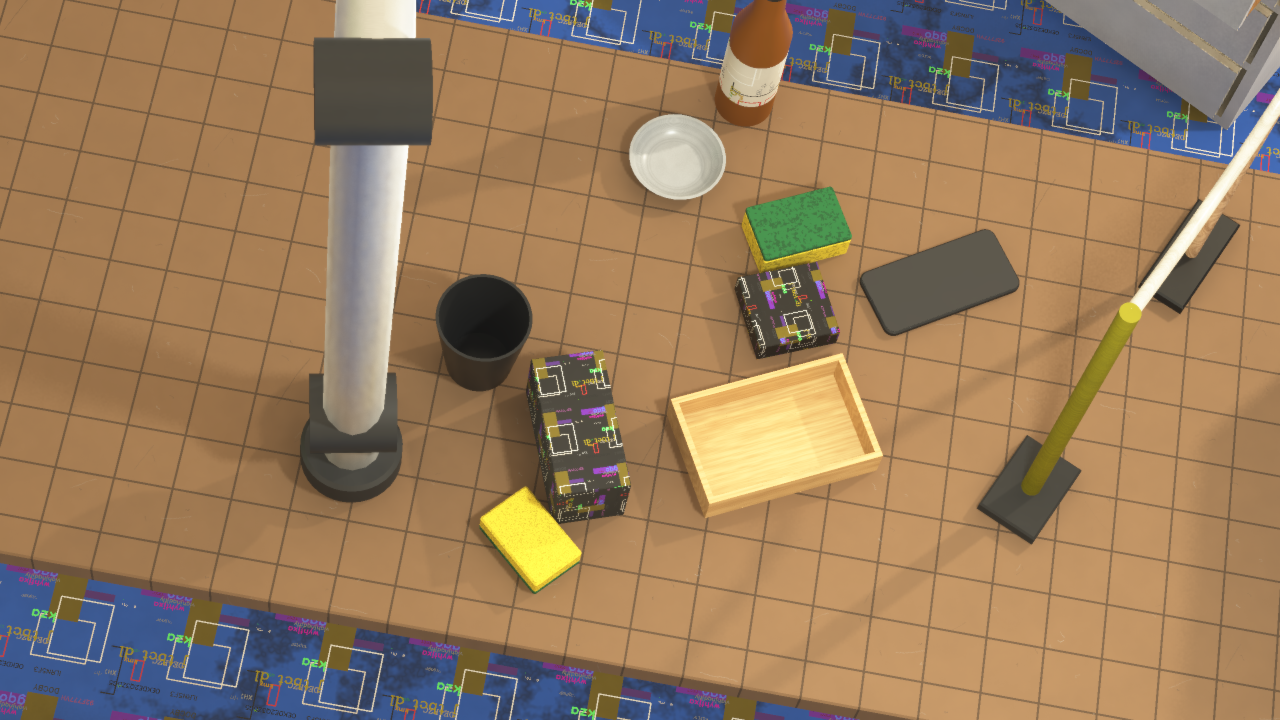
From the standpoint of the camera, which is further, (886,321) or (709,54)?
(709,54)

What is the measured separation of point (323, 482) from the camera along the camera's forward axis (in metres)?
2.788

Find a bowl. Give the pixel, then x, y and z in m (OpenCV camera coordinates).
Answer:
(677,156), at (0.038, -0.205, 3.007)

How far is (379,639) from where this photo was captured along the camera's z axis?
3.685 m

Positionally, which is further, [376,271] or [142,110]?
[142,110]

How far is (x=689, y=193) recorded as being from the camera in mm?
2983

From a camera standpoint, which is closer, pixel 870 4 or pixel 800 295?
pixel 800 295

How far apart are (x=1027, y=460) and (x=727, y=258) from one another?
1.176ft

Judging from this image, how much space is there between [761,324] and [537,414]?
0.812 ft

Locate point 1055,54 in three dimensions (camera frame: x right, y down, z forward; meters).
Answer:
(0.578, -0.425, 4.150)

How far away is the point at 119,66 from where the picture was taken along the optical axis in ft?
9.810

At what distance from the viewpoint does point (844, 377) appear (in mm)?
2889

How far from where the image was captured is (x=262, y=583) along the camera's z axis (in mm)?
2773

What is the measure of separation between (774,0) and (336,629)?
118.8cm

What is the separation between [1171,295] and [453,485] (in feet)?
2.452

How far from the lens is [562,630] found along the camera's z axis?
9.133 feet

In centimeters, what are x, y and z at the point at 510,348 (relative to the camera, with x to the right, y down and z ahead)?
(-12.5, -1.1, 288.3)

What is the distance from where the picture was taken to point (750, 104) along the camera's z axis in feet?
9.824
